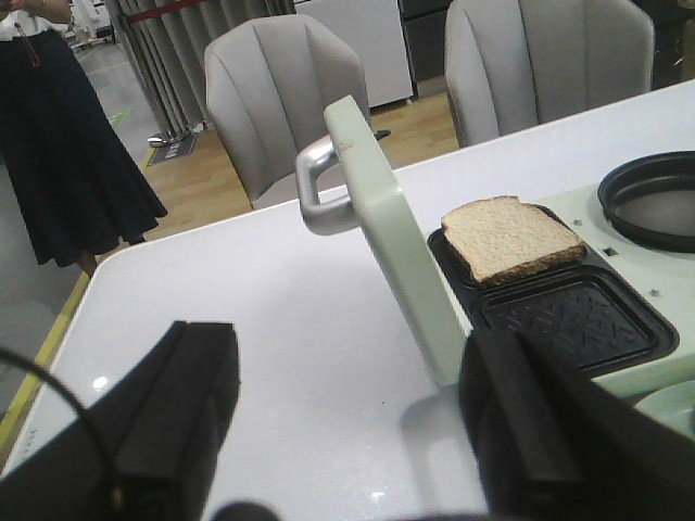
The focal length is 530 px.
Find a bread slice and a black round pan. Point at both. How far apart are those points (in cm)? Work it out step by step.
Bread slice: at (507, 241), depth: about 53.3 cm
Black round pan: at (647, 194), depth: about 56.7 cm
Gap in the image plane: about 16.4 cm
Depth gap = 56.7 - 53.3 = 3.4 cm
Distance = sqrt(gap in the image plane^2 + depth gap^2) = sqrt(16.4^2 + 3.4^2) = 16.7 cm
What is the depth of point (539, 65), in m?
1.333
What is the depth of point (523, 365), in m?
0.100
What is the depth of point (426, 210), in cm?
75.9
